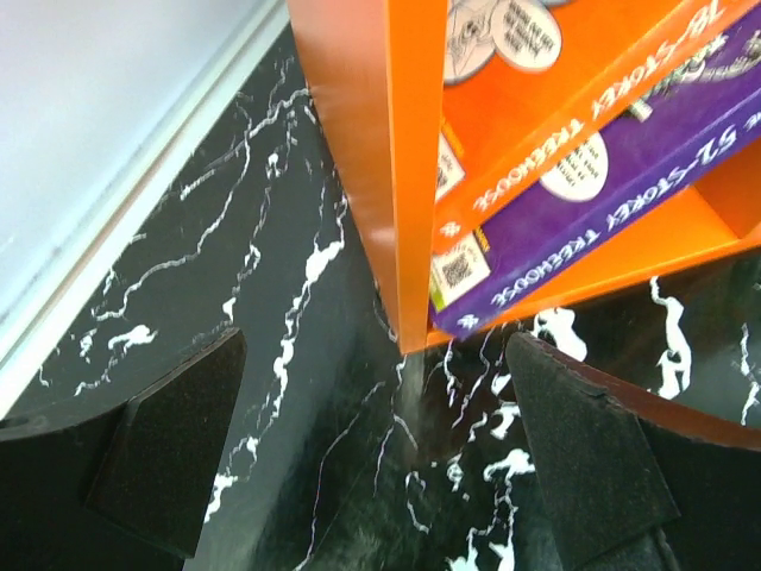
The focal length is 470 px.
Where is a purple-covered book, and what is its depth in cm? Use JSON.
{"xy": [702, 113], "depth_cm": 14.2}
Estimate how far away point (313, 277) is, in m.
0.244
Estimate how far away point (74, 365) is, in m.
0.228
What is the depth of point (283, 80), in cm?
32.8
